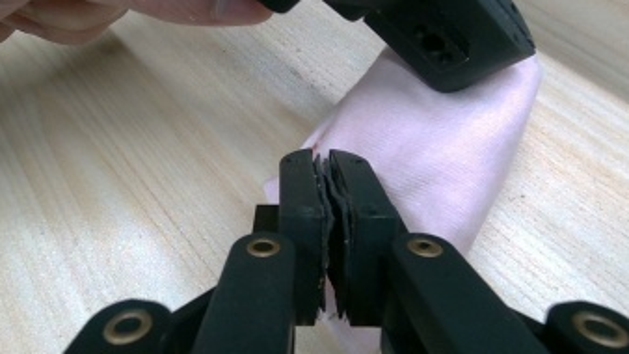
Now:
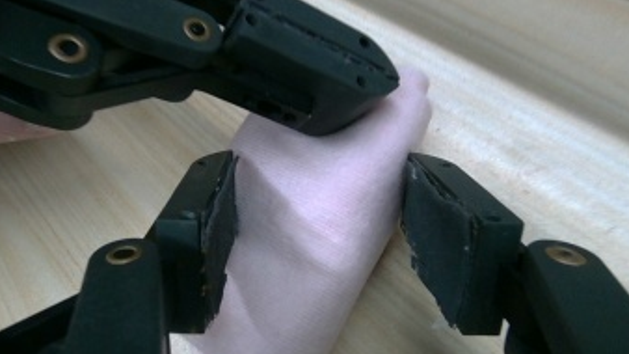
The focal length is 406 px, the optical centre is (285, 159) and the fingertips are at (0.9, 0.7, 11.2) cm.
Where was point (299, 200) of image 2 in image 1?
[434, 146]
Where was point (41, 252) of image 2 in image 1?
[112, 179]
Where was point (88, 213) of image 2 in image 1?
[166, 147]
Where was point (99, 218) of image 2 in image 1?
[179, 153]
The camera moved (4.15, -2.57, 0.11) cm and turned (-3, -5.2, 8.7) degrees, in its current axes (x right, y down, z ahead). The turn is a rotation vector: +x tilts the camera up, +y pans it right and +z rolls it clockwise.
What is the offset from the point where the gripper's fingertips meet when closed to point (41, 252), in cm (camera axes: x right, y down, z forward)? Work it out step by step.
Match in image 1: (112, 179)
Lens distortion: small
With the camera's turn undone = (112, 179) rotated by (3, 5.2, -8.7) degrees = (157, 180)
Disparity in x = 157 - 41 = 116 px
Pixels from centre = 157 - 285 = -128 px
Depth = (focal length × move right - pixels from centre × move ahead) / disparity = (406 × 4.15 - (-128) × 0.11) / 116 = (1684.9 - (-14.08)) / 116 = 1698.98 / 116 = 14.6 cm
Right of the camera = (x - centre x) × depth / focal length = (41 - 285) × 14.6 / 406 = -8.8 cm
Down from the camera = (y - centre y) × depth / focal length = (252 - 159) × 14.6 / 406 = 3.3 cm
From the fingertips = (right, down, depth) - fingertips = (-8.8, 3.3, 14.6) - (0.9, 0.7, 11.2) = (-9.7, 2.6, 3.4) cm
Would closing now pinch that exact spot? no
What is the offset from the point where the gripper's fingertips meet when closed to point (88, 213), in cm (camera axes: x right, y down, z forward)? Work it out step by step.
Match in image 1: (166, 147)
Lens distortion: small
With the camera's turn undone = (166, 147) rotated by (3, 5.2, -8.7) degrees = (203, 141)
Disparity in x = 203 - 88 = 115 px
Pixels from centre = 203 - 285 = -82 px
Depth = (focal length × move right - pixels from centre × move ahead) / disparity = (406 × 4.15 - (-82) × 0.11) / 115 = (1684.9 - (-9.02)) / 115 = 1693.92 / 115 = 14.7 cm
Right of the camera = (x - centre x) × depth / focal length = (88 - 285) × 14.7 / 406 = -7.1 cm
Down from the camera = (y - centre y) × depth / focal length = (213 - 159) × 14.7 / 406 = 2.0 cm
From the fingertips = (right, down, depth) - fingertips = (-7.1, 2.0, 14.7) - (0.9, 0.7, 11.2) = (-8.0, 1.3, 3.5) cm
Would closing now pinch that exact spot? no
